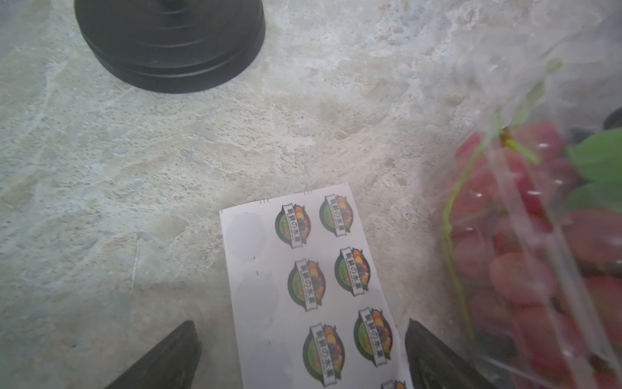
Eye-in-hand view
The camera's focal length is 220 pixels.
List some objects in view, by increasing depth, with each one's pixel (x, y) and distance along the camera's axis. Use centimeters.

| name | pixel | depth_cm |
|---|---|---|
| white sticker sheet | [310, 309] | 10.4 |
| round black base | [168, 46] | 13.2 |

